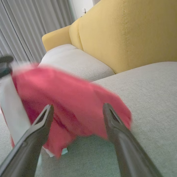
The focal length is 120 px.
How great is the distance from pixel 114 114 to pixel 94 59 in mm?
768

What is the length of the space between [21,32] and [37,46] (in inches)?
19.64

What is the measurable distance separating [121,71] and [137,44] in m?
0.139

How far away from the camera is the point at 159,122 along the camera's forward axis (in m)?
0.214

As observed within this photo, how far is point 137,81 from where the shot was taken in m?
0.362

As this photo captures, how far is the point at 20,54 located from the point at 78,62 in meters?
3.180

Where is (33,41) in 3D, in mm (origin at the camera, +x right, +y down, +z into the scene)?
(-1509, -1288, 3281)

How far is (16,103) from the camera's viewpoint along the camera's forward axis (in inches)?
5.46

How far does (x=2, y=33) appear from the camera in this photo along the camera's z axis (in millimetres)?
3008

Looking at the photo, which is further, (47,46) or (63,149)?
(47,46)

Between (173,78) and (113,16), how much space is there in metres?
0.380

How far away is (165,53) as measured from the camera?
594 mm

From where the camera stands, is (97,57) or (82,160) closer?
(82,160)

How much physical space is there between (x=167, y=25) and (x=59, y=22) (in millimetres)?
3313

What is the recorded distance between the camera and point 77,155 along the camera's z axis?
0.622ft

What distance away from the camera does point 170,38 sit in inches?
22.46

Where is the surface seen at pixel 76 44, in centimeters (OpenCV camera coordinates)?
(-17.6, -63.5, 180.2)

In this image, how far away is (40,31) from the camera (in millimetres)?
3245

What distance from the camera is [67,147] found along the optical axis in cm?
20.4

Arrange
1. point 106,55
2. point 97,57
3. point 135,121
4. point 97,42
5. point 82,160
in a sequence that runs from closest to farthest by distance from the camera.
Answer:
point 82,160 < point 135,121 < point 106,55 < point 97,42 < point 97,57

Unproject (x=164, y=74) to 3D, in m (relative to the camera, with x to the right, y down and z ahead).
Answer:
(0.215, -0.039, 0.369)

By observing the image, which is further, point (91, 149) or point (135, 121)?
point (135, 121)

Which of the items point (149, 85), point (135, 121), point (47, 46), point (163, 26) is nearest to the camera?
point (135, 121)
